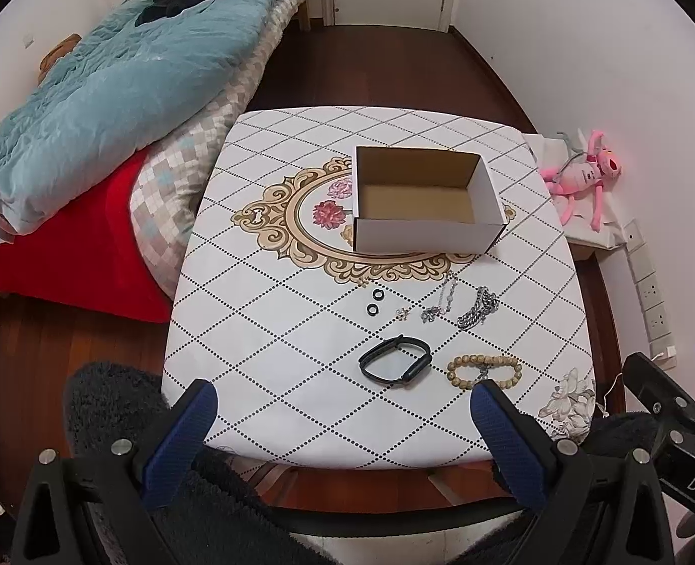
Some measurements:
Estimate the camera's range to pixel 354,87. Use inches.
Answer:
50.1 in
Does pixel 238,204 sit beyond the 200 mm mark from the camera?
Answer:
Yes
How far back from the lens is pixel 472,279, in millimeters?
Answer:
366 mm
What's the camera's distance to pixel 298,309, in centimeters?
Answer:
35.0 cm
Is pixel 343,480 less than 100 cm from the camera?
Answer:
Yes
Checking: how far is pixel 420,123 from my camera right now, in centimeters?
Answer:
49.1 cm
